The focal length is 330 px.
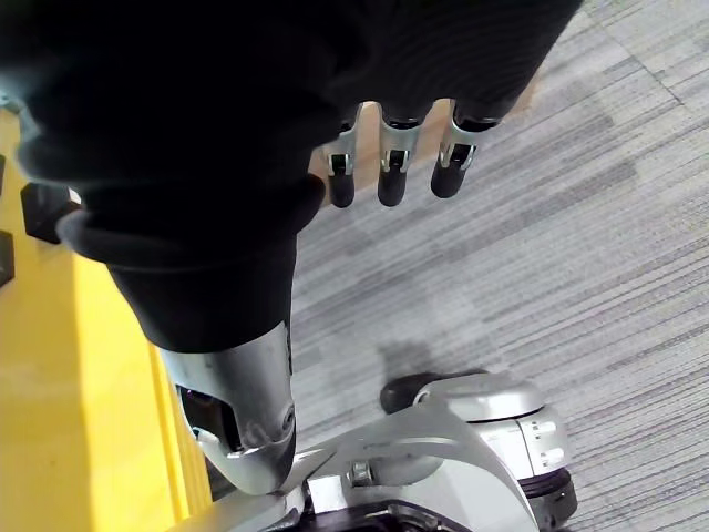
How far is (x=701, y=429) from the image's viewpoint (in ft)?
1.484

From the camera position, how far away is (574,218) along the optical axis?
22.55 inches

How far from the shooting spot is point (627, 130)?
1.918 feet

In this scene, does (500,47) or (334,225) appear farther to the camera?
(334,225)

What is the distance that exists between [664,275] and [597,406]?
8.92 inches

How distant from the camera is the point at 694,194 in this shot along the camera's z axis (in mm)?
530

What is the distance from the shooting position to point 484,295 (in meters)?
0.583

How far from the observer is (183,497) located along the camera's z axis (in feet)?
1.430

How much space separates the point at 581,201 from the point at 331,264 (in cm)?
45.6

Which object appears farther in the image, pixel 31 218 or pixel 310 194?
pixel 31 218

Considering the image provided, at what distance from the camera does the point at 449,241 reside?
626mm

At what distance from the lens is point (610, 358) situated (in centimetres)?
50.6

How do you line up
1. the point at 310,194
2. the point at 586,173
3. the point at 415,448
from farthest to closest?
1. the point at 586,173
2. the point at 415,448
3. the point at 310,194

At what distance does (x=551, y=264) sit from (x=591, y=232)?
3.26 inches

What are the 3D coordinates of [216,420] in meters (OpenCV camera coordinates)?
(-0.027, 0.031, 0.072)

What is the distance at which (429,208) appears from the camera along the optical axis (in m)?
0.655

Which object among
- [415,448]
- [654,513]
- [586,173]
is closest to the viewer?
[415,448]

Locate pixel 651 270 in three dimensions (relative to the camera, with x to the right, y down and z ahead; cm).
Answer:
(47.6, -0.9, 52.0)

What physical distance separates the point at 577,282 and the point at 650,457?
26.2cm

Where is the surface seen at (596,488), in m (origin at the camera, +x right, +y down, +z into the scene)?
(0.356, 0.298, 0.471)

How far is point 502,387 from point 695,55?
2.589 ft

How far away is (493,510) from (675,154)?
0.729 metres

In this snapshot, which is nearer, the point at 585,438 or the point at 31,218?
the point at 585,438
